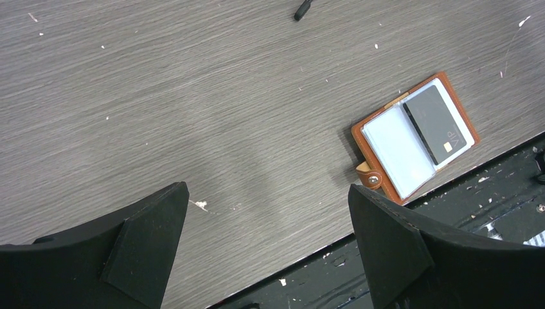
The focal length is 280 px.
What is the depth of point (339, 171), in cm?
31.7
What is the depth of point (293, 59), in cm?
31.6
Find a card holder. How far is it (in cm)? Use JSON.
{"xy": [375, 179], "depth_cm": 29.0}
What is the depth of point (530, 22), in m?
0.385
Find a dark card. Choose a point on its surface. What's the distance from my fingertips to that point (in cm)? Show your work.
Where the fingertips would meet: at (266, 189), depth ≈ 14.9 cm
Dark card: at (426, 109), depth ≈ 33.1 cm
Ahead = object depth - fingertip depth = 33.1 - 14.9 = 18.2 cm
Right of the fingertips ≈ 18.8 cm
Down from the fingertips ≈ -7.4 cm
Distance = sqrt(ahead^2 + right^2 + down^2) = sqrt(18.2^2 + 18.8^2 + (-7.4)^2) = 27.2 cm
